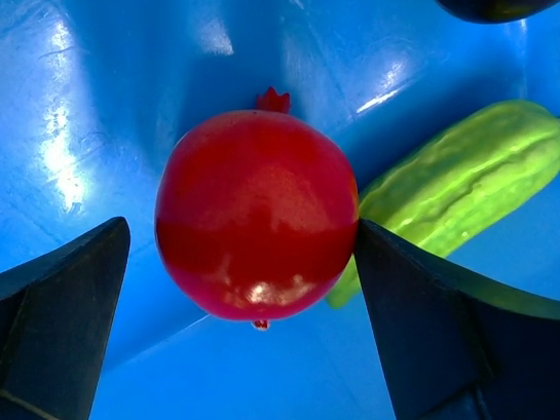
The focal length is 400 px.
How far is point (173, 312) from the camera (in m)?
0.229
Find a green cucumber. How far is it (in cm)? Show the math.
Location: (461, 179)
Opposite edges: (444, 130), (503, 217)
Apparent size = √((503 − 444)² + (217 − 130)²) = 105 px
True size ≈ 4.5 cm
Depth = focal length × true size / apparent size = 400 × 4.5 / 105 = 17.1 cm
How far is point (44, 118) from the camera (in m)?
0.162
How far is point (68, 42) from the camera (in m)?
0.150
